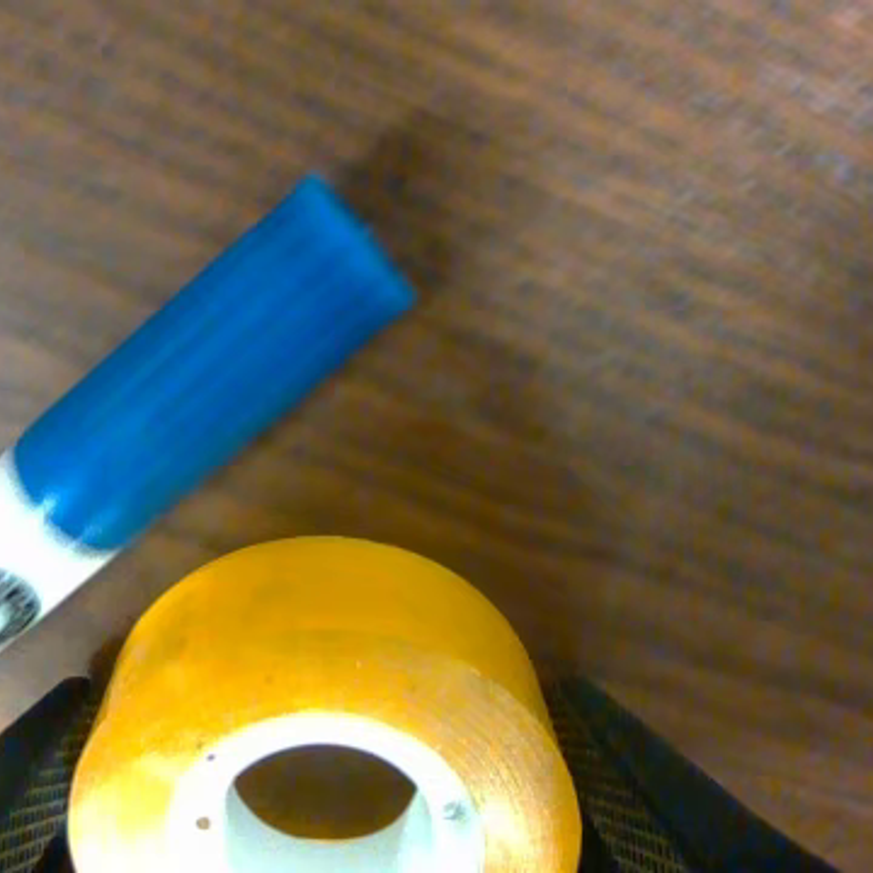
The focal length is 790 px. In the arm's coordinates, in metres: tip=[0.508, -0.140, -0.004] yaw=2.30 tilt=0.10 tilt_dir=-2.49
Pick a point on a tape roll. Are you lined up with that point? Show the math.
Tape roll: pixel (321, 653)
Going straight down, the gripper lands at: (328, 702)
Error right in the image ≈ -0.001 m
Error up in the image ≈ 0.021 m
Image right, in the arm's axes = (cos(yaw), sin(yaw)) = (cos(2.30), sin(2.30)) = (-0.666, 0.746)
Image up, in the arm's axes = (-sin(yaw), cos(yaw)) = (-0.746, -0.666)
Move = error right * image right + error up * image up = -0.001 * (-0.666, 0.746) + 0.021 * (-0.746, -0.666) = (-0.015, -0.015) m
Target = tip + move = (0.508, -0.140) + (-0.015, -0.015) = (0.493, -0.155) m
Length of the move = sqrt((-0.015)^2 + (-0.015)^2) = 0.021 m
Lined up (within 0.02 m)? 0.021 >= 0.02, so no
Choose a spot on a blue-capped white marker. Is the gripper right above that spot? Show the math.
Blue-capped white marker: pixel (299, 292)
Going straight down, the gripper lands at: (328, 702)
Error right in the image ≈ -0.004 m
Error up in the image ≈ 0.053 m
Image right, in the arm's axes = (cos(yaw), sin(yaw)) = (cos(2.30), sin(2.30)) = (-0.666, 0.746)
Image up, in the arm's axes = (-sin(yaw), cos(yaw)) = (-0.746, -0.666)
Move = error right * image right + error up * image up = -0.004 * (-0.666, 0.746) + 0.053 * (-0.746, -0.666) = (-0.037, -0.038) m
Target = tip + move = (0.508, -0.140) + (-0.037, -0.038) = (0.471, -0.178) m
Length of the move = sqrt((-0.037)^2 + (-0.038)^2) = 0.053 m
Lined up (within 0.02 m)? 0.053 >= 0.02, so no
